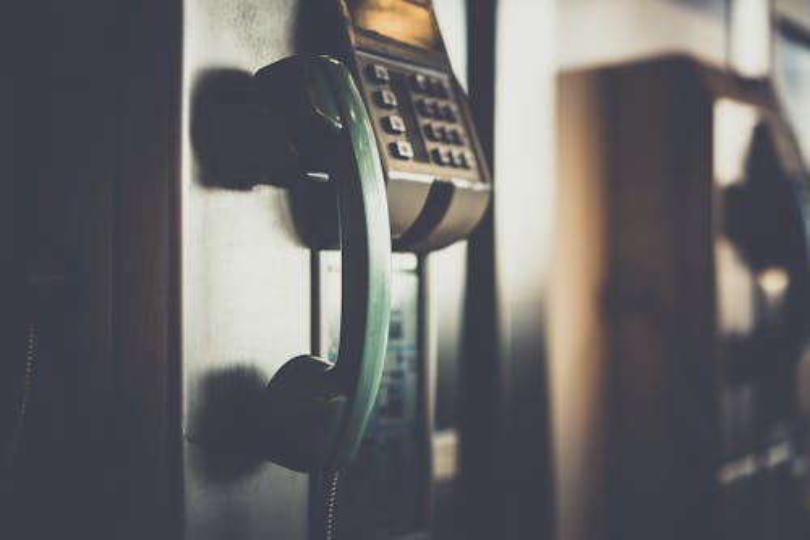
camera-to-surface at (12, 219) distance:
72.3cm
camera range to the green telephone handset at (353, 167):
63.5cm
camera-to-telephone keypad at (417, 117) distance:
70.4cm
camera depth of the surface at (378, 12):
72.0cm
